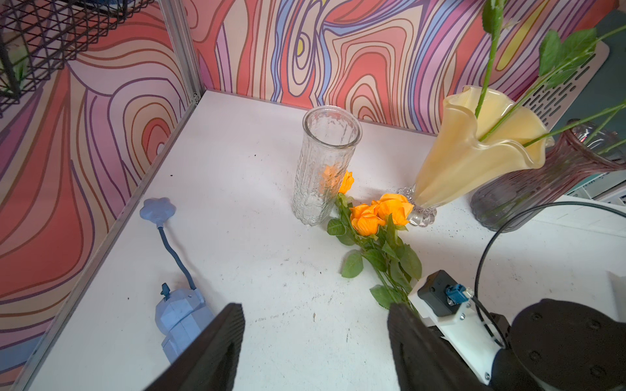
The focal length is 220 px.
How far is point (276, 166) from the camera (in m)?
0.479
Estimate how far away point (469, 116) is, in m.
0.279
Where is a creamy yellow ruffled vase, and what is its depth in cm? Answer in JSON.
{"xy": [464, 162], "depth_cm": 30.4}
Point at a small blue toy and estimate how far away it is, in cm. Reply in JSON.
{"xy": [183, 316], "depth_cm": 26.5}
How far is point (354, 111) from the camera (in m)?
0.637
